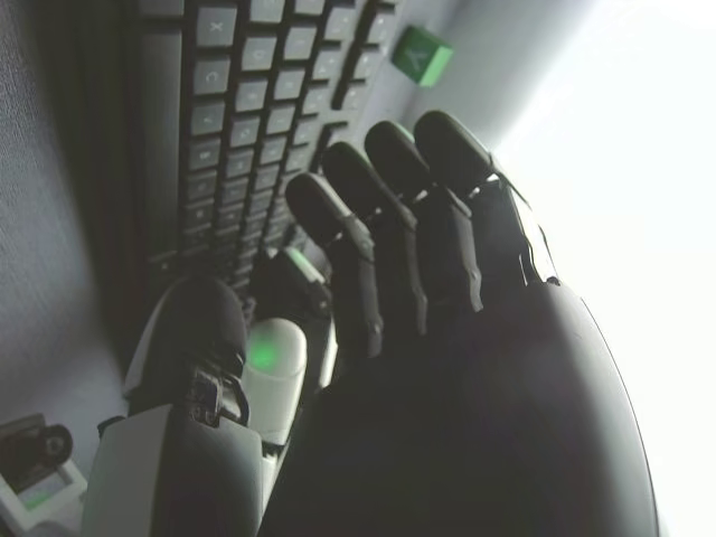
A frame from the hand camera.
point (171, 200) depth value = 180 millimeters
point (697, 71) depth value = 293 millimeters
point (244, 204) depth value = 223 millimeters
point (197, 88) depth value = 145 millimeters
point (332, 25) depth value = 168 millimeters
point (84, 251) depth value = 187 millimeters
